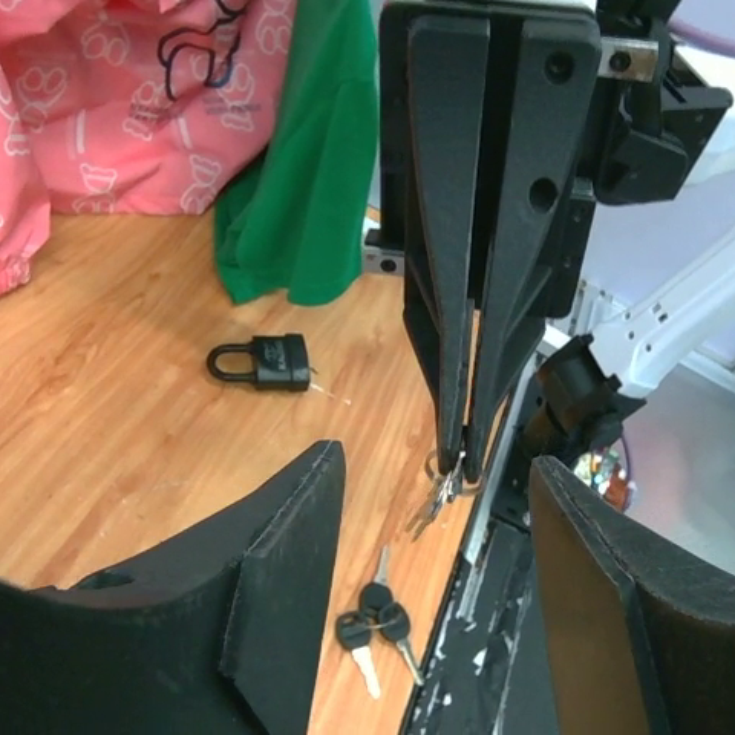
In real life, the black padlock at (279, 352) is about 89mm long.
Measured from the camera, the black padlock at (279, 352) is 603mm away.
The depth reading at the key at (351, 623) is 503mm.
